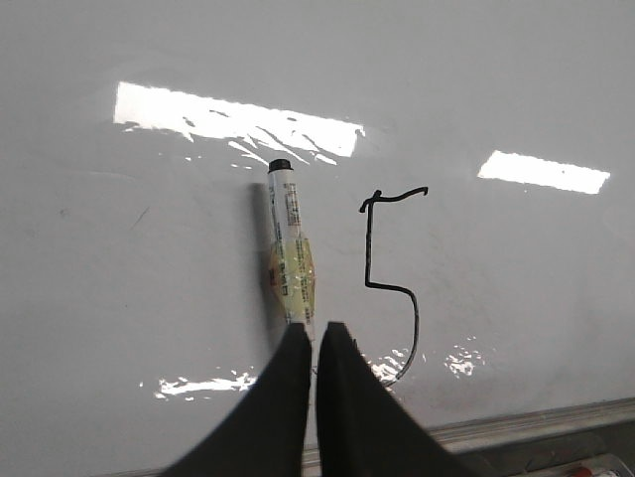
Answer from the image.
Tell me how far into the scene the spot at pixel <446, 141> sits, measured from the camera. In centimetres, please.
38.2
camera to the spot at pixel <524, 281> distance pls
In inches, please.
15.5
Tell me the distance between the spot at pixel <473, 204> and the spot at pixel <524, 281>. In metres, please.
0.076
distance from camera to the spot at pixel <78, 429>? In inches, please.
9.0
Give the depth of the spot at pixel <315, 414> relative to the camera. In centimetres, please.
10.9
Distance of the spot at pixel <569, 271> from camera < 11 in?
Nope.
